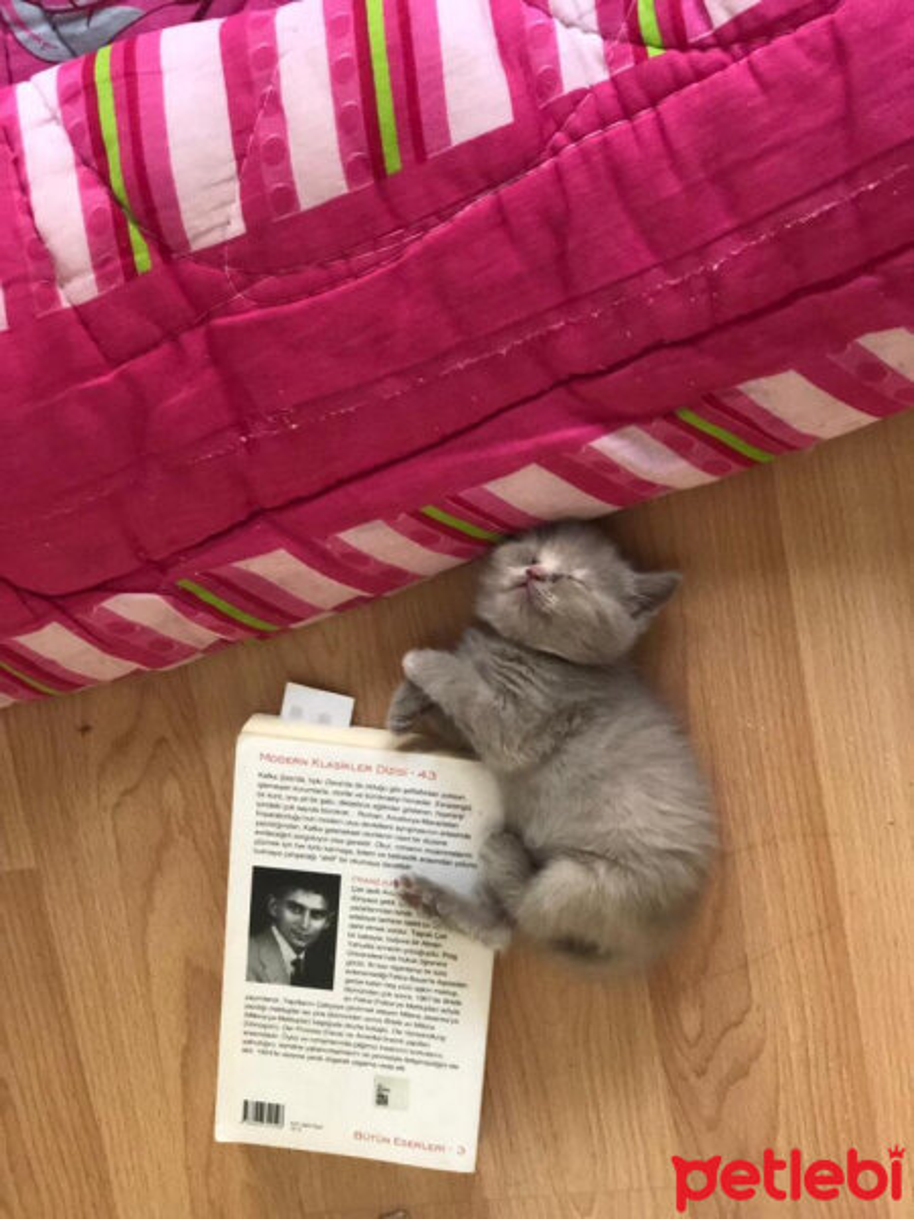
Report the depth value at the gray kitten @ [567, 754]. 724 mm
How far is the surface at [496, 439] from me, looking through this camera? 679 mm
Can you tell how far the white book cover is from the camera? 769 mm
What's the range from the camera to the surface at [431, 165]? 653 mm
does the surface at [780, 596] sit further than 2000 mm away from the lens No
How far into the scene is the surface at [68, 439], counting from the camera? 681 mm
